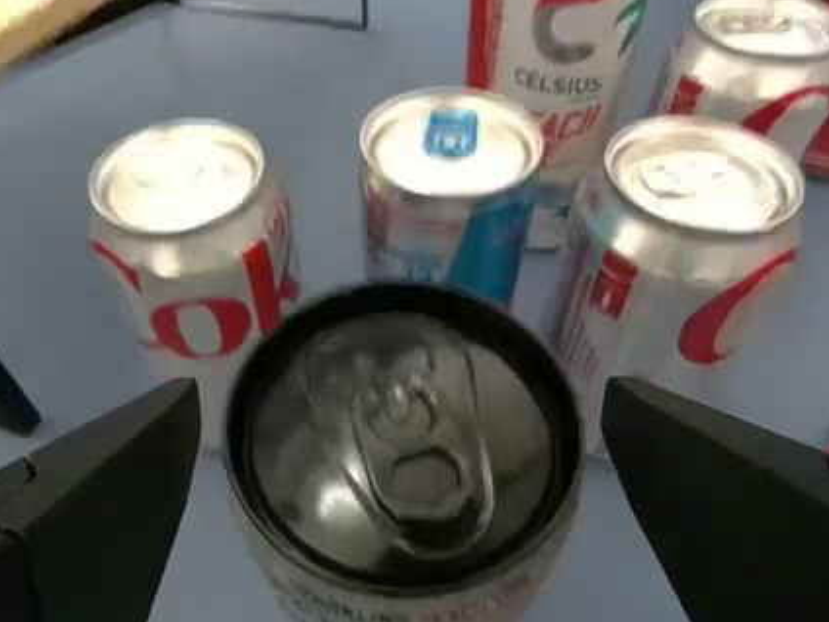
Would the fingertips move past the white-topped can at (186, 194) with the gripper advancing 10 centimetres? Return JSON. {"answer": true}
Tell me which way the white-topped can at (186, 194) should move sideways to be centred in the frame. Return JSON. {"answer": "right"}
